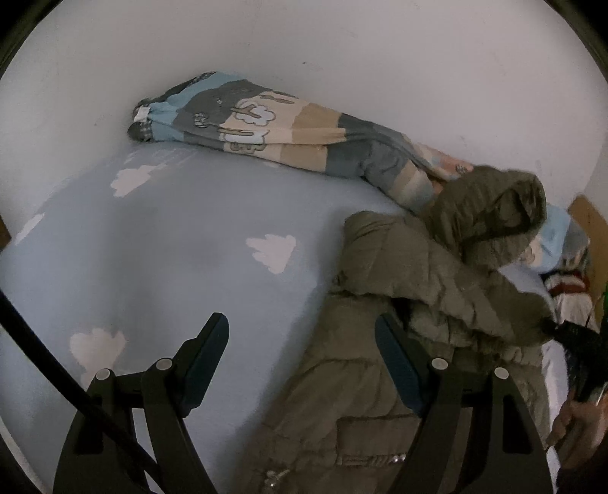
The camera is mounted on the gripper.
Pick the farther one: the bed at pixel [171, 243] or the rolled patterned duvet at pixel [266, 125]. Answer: The rolled patterned duvet
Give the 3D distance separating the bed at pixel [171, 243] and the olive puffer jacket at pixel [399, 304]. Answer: 33.3 centimeters
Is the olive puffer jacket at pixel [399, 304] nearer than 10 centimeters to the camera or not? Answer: No
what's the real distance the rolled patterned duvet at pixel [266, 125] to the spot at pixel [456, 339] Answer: 59.3 centimeters
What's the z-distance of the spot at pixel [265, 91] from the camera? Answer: 68.2 centimeters
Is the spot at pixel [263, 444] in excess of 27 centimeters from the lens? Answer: No
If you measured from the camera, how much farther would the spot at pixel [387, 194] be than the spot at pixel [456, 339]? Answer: 31.9 centimeters
